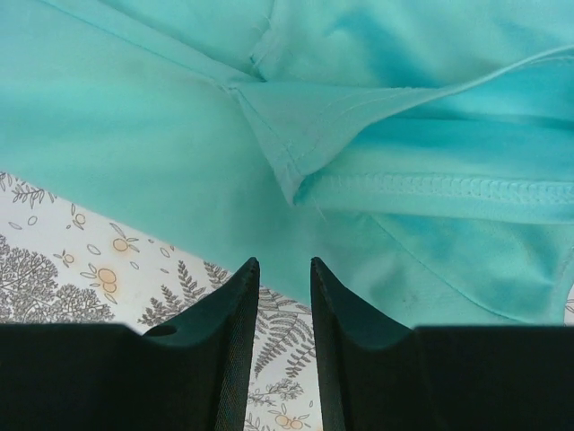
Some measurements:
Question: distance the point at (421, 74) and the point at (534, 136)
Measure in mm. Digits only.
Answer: 53

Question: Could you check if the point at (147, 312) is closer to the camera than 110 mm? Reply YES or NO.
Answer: NO

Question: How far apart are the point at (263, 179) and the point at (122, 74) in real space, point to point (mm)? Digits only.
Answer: 86

